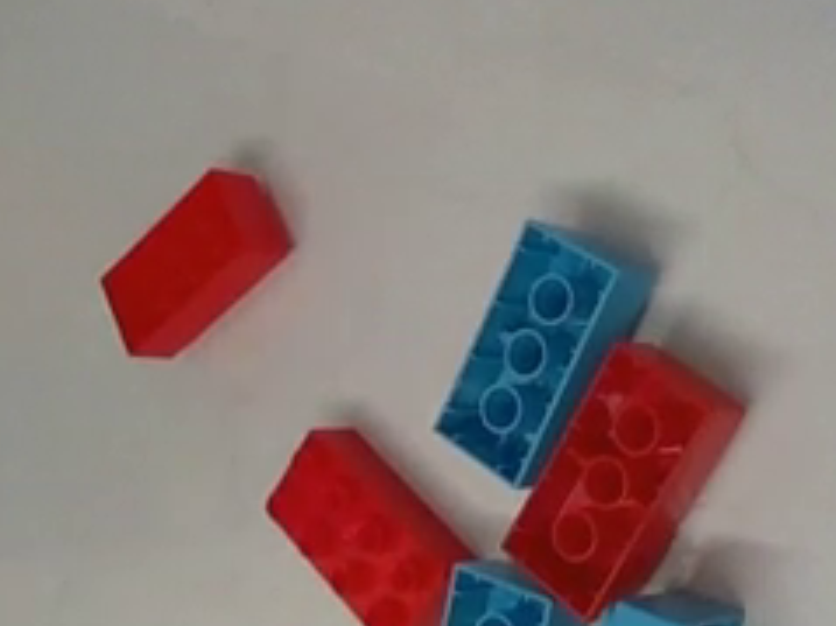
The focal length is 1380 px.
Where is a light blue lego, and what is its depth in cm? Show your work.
Location: (571, 299)
Endpoints: (489, 467), (593, 249)
Apparent size = √((593 - 489)² + (467 - 249)²) = 242 px
Physical size ≈ 6.4 cm
Distance = focal length · physical size / apparent size = 1380 · 6.4 / 242 = 36.5 cm
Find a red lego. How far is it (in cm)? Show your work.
Location: (222, 236)
Endpoints: (123, 337), (267, 194)
Apparent size = √((267 - 123)² + (337 - 194)²) = 203 px
Physical size ≈ 6.8 cm
Distance = focal length · physical size / apparent size = 1380 · 6.8 / 203 = 46.2 cm
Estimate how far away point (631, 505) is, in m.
0.341
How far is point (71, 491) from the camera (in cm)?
50.3
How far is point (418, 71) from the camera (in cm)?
41.4
